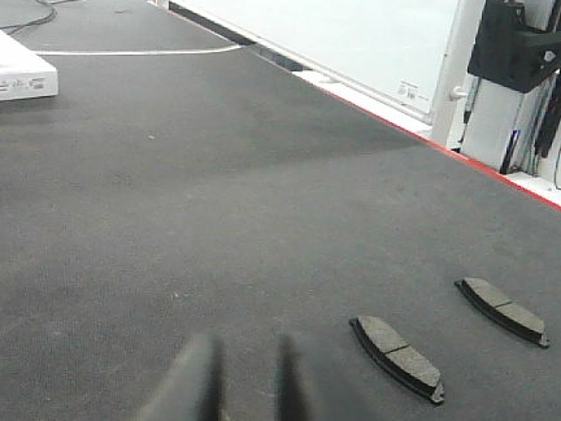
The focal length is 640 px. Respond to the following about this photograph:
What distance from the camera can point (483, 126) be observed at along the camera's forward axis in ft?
5.93

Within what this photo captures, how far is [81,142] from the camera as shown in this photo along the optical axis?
3.016ft

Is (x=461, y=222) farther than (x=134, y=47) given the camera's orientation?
No

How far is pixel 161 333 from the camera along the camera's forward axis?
1.844 ft

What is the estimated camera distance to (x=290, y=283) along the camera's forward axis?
2.187ft

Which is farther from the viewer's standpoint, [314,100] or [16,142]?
[314,100]

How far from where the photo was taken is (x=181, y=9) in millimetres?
1985

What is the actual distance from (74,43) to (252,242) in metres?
0.90

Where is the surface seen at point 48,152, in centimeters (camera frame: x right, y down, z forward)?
(-31.9, -8.0, 87.0)

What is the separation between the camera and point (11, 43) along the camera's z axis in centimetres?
114.1

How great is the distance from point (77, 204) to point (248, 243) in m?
0.21

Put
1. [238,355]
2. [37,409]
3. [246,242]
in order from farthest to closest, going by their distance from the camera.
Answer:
[246,242], [238,355], [37,409]

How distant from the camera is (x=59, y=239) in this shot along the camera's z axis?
0.68 metres

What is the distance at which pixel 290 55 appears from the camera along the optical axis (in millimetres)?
1504

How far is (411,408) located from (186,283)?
0.24 meters

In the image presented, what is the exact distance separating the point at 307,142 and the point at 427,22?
0.32m

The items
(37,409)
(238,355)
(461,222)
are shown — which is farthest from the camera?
(461,222)

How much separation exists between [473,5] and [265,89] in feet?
1.38

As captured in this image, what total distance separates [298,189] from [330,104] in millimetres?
426

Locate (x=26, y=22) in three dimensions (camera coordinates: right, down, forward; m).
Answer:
(-0.605, -0.448, 1.510)

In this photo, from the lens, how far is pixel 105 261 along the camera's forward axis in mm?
649

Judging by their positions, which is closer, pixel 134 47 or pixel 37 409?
pixel 37 409

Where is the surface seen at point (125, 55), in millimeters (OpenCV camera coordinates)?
(-335, -335, 1372)
